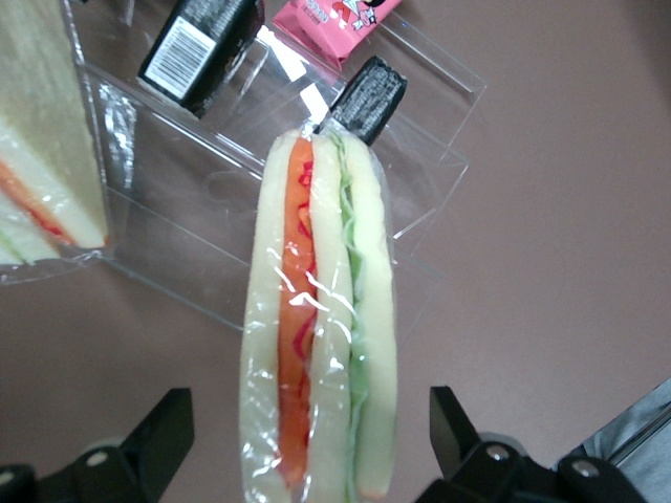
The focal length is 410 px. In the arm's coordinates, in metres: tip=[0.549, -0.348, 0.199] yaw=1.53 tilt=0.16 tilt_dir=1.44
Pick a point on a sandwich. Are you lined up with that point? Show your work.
Sandwich: pixel (320, 347)
Spot straight below the gripper: (314, 390)
Error right in the picture: about 0.000 m
Error up in the picture: about 0.027 m
Picture right, in the arm's axes = (cos(yaw), sin(yaw)) = (cos(1.53), sin(1.53)) = (0.041, 0.999)
Picture up, in the arm's axes = (-sin(yaw), cos(yaw)) = (-0.999, 0.041)
Move = error right * picture right + error up * picture up = 0.000 * (0.041, 0.999) + 0.027 * (-0.999, 0.041) = (-0.027, 0.001) m
Target = tip + move = (0.549, -0.348) + (-0.027, 0.001) = (0.522, -0.347) m
Distance to move = sqrt((-0.027)^2 + 0.001^2) = 0.027 m
Lined up (within 0.02 m)? 0.027 >= 0.02, so no
